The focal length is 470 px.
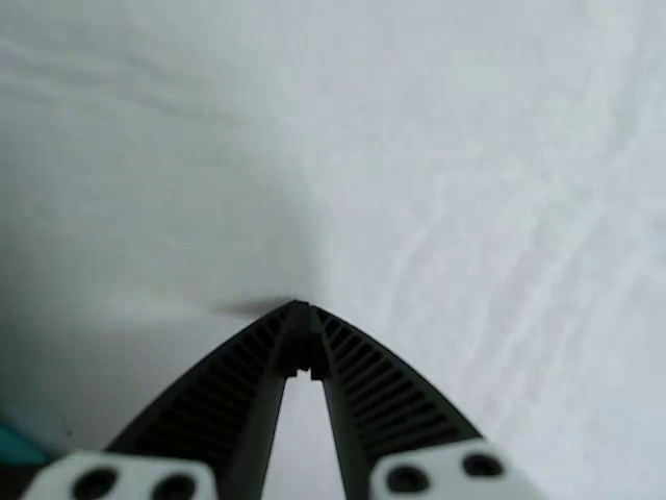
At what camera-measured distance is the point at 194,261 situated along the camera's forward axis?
0.120 metres

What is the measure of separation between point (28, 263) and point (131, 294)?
26 mm

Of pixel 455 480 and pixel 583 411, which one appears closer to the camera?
pixel 455 480

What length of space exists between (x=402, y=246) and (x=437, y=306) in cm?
2.0

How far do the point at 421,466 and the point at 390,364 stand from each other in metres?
0.029

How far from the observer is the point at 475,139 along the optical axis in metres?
0.106

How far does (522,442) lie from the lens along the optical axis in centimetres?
14.1

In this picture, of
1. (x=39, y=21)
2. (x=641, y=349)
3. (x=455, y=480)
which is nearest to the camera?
(x=455, y=480)

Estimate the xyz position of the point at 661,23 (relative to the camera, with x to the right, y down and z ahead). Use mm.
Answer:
(68, -47, 96)

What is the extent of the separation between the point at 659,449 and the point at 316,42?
15.1cm

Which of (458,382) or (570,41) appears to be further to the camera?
(458,382)

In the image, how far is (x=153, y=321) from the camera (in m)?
0.127

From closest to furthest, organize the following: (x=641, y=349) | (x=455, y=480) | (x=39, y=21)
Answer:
(x=455, y=480) → (x=39, y=21) → (x=641, y=349)

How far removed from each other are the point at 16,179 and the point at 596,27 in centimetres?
13.3

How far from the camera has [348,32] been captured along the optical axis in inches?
3.86

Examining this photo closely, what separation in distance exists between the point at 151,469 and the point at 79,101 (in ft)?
0.259

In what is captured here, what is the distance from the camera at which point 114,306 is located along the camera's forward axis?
125mm

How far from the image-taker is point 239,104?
104 mm

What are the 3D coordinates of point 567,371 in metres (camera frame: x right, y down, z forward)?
(0.065, 0.034, 0.131)

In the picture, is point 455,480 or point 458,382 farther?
point 458,382

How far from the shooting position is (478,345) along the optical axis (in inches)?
5.05

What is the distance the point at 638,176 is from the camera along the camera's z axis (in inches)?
4.29

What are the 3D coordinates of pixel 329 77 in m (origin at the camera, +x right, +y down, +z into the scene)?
(-0.001, -0.037, 0.102)
